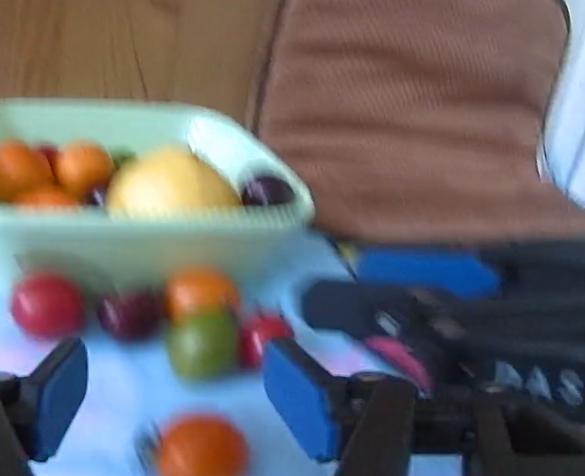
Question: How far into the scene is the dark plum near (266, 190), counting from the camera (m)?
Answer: Approximately 0.264 metres.

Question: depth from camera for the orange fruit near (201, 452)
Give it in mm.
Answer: Approximately 162 millimetres.

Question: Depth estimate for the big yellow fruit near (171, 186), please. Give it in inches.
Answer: Approximately 9.6 inches.

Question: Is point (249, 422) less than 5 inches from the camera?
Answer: No.

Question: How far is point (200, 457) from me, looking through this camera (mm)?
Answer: Approximately 161 millimetres.

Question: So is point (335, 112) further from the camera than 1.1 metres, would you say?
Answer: No.

